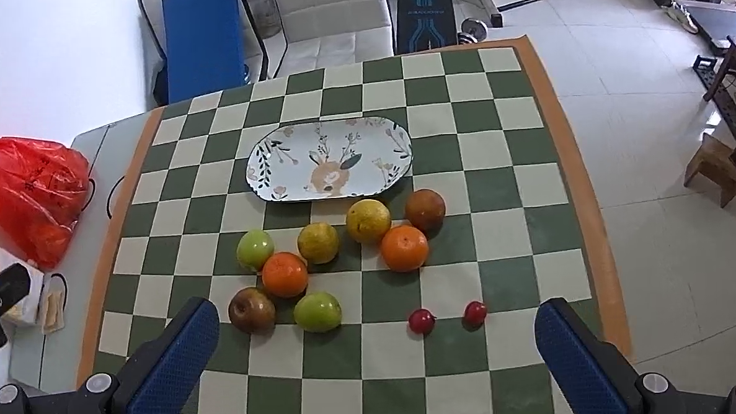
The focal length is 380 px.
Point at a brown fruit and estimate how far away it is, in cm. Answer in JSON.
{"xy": [425, 207], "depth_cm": 50.0}
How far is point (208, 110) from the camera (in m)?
0.754
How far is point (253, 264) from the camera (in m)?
0.503
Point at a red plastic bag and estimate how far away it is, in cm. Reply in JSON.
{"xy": [46, 207], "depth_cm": 57.0}
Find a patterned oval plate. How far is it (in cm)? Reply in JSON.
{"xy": [356, 157], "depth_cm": 61.2}
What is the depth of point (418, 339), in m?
0.453
